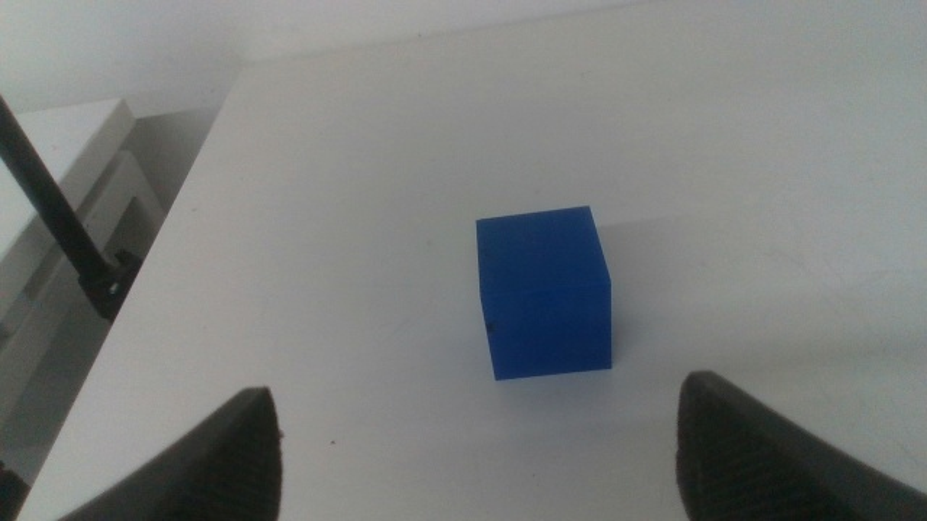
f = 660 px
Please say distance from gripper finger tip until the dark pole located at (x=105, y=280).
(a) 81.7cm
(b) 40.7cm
b
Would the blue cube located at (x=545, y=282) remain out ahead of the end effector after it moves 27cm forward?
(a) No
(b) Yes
a
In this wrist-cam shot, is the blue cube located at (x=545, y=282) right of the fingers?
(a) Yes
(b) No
a
